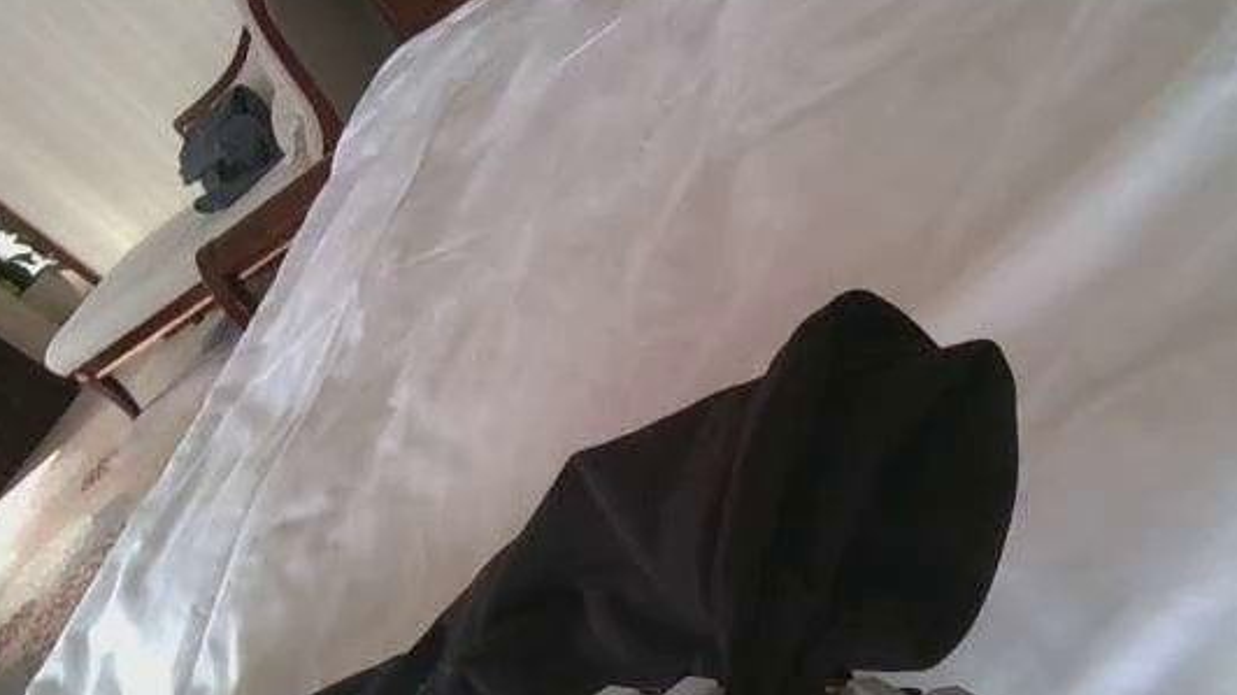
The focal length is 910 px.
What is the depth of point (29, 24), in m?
3.266
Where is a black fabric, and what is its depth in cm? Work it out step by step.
Position in the image: (229, 152)
Endpoints: (196, 119), (254, 180)
Span in the image = √((254 - 196)² + (180 - 119)²) = 84 px
Real span ≈ 29.0 cm
Depth = focal length × real span / span in the image = 910 × 29.0 / 84 = 314.2 cm
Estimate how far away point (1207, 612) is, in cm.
25.0
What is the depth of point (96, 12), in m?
3.236
